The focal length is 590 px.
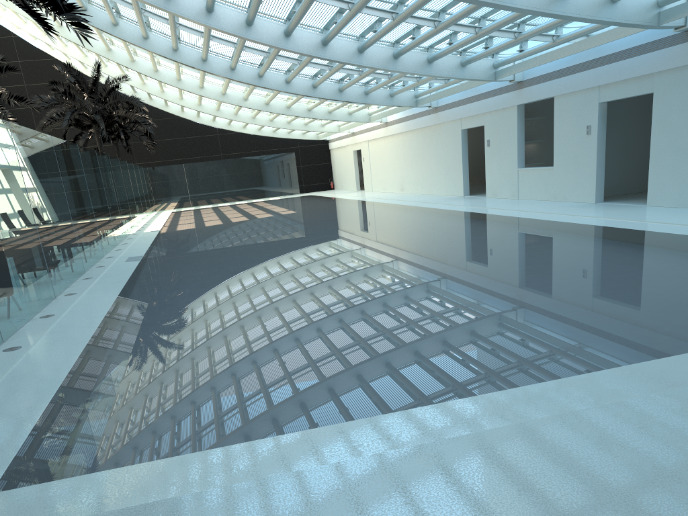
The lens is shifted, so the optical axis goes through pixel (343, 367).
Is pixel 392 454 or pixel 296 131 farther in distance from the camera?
pixel 296 131

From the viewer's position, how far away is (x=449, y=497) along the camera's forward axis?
276 cm

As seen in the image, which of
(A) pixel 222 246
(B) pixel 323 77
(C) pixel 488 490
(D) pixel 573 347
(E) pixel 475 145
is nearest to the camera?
(C) pixel 488 490

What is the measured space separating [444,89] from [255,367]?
19.4 meters

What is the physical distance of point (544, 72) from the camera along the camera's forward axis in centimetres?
1527

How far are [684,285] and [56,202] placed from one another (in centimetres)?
1015

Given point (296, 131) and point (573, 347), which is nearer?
point (573, 347)

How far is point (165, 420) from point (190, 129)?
123 ft

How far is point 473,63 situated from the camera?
15860 mm

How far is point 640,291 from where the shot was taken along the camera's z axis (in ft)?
20.1

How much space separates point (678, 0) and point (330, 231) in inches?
329

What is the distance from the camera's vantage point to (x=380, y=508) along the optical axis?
8.96 ft

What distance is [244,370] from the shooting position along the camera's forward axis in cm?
504

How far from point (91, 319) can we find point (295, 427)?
5044 millimetres

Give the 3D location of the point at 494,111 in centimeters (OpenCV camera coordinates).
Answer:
(465, -789, 1808)

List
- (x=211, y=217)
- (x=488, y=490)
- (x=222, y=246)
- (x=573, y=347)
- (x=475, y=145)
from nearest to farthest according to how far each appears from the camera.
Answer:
(x=488, y=490)
(x=573, y=347)
(x=222, y=246)
(x=211, y=217)
(x=475, y=145)

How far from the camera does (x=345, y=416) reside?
389 centimetres

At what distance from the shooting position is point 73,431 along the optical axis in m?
4.14

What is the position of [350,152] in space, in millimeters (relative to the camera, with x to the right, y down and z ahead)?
(379, -12704, 34749)

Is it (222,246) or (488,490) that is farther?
(222,246)

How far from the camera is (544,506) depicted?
103 inches

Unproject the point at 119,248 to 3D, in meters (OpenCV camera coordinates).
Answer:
(-6.23, -3.27, 16.23)

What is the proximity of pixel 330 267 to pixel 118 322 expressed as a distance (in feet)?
11.9
